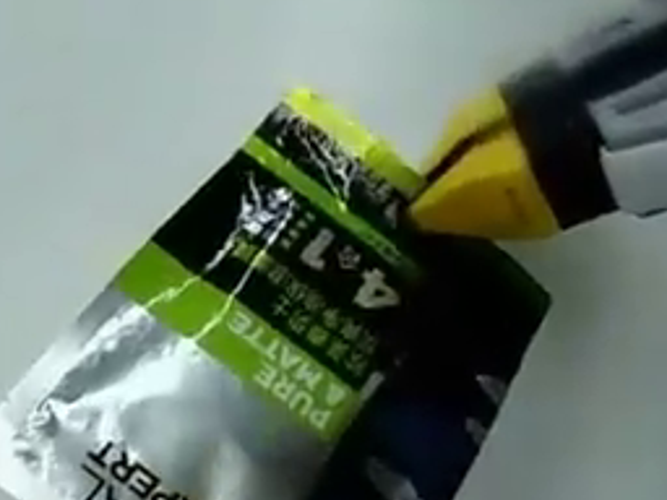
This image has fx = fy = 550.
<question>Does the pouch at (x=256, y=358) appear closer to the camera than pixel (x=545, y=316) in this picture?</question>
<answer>Yes.</answer>
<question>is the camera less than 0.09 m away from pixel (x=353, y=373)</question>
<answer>No.</answer>
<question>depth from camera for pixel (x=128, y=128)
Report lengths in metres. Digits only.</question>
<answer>0.179</answer>
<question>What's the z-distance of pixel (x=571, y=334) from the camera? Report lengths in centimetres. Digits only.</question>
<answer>19.8</answer>
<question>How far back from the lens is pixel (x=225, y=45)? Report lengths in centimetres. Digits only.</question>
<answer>21.4</answer>
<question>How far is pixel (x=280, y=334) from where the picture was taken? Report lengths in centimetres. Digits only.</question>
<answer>15.6</answer>
